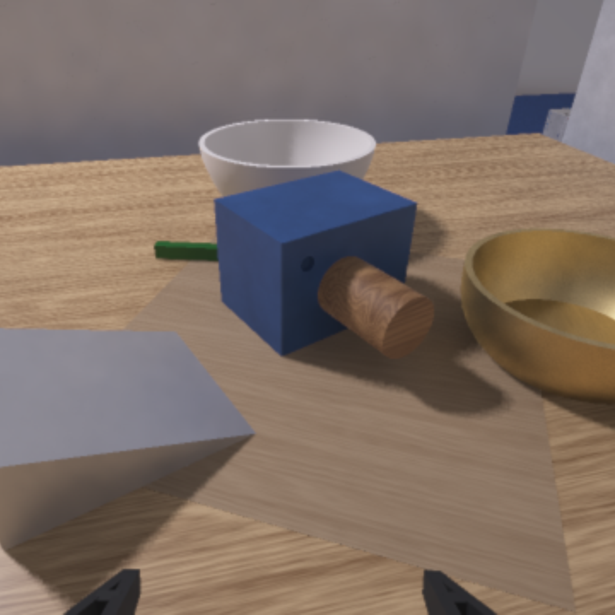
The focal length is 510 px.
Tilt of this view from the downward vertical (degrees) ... 57°
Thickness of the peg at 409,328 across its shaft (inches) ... 1.6 inches
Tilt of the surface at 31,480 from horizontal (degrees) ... 90°
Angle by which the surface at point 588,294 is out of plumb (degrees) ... 35°
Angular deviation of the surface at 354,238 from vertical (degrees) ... 0°
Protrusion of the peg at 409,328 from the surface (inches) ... 2.2 inches
